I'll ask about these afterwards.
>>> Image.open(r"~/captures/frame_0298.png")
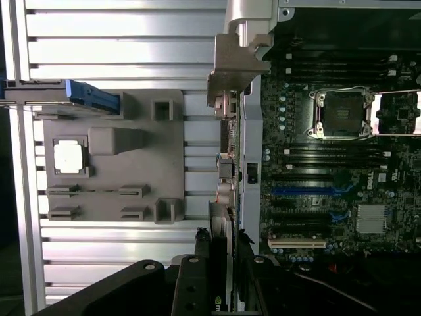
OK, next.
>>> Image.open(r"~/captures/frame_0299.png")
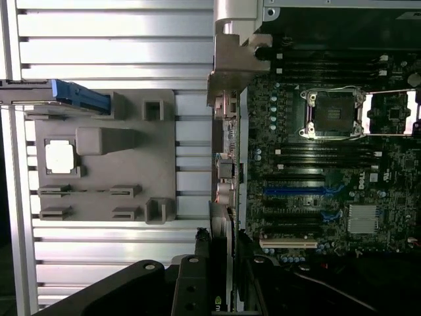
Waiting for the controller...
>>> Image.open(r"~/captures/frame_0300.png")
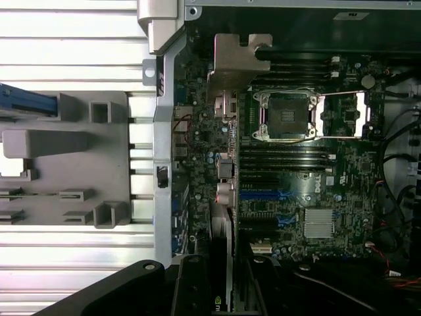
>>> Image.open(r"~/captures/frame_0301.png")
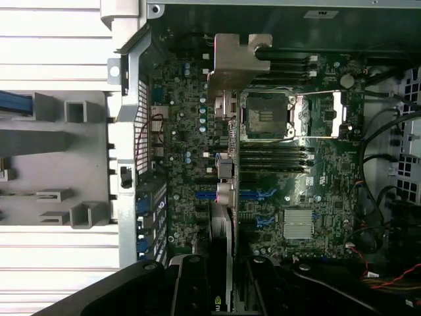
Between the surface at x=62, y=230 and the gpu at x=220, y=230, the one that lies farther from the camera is the surface at x=62, y=230.
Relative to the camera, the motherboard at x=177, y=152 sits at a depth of 38 cm.
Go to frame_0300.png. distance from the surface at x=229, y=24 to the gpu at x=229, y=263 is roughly 24 cm
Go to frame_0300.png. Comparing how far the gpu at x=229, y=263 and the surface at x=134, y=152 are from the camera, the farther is the surface at x=134, y=152.
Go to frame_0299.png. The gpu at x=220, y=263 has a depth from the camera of 13 cm.
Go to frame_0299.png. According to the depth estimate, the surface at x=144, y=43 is 39 cm from the camera.
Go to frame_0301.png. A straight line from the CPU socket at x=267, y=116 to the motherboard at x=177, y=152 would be 14 cm long.
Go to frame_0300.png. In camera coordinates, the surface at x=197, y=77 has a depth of 37 cm.
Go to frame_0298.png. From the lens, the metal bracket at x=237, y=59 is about 11 cm away.
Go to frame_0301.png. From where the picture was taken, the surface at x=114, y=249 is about 41 cm away.
